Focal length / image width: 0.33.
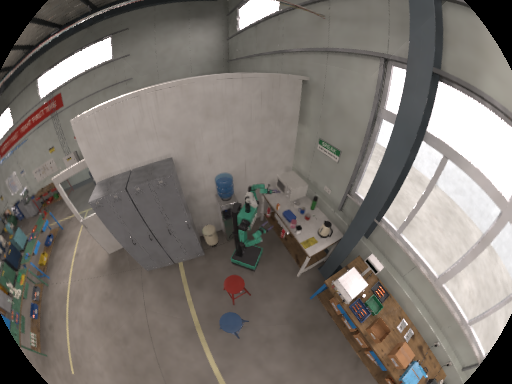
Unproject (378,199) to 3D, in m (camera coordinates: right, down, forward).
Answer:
(1.190, 0.073, 1.362)

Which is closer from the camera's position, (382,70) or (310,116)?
(382,70)

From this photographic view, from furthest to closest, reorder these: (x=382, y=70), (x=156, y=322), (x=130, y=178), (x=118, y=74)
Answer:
1. (x=118, y=74)
2. (x=156, y=322)
3. (x=130, y=178)
4. (x=382, y=70)

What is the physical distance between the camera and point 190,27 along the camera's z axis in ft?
11.210

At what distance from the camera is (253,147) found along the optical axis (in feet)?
8.348

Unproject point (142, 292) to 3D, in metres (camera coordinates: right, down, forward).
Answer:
(-2.011, 1.780, 2.183)

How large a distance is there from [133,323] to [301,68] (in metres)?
5.054

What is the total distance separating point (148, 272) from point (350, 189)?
12.117ft

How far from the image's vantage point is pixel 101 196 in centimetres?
143.7

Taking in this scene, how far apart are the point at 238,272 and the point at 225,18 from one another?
291.63 inches

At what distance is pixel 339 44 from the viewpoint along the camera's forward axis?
1.405m

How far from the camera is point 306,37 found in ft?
5.844

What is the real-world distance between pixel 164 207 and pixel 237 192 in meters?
1.331

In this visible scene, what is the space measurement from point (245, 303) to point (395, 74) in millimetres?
10571

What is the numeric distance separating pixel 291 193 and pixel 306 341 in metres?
2.374

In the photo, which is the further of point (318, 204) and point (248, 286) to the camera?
point (318, 204)

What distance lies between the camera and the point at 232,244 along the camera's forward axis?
3.120m

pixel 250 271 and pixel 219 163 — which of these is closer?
pixel 219 163

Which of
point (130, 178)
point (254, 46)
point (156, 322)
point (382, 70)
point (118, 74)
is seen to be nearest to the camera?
point (382, 70)

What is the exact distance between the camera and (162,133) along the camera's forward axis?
1816mm

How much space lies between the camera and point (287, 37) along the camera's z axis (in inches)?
82.93

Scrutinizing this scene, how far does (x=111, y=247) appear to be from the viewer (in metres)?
2.607

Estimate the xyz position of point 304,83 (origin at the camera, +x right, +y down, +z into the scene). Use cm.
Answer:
(78.2, -174.8, 229.1)
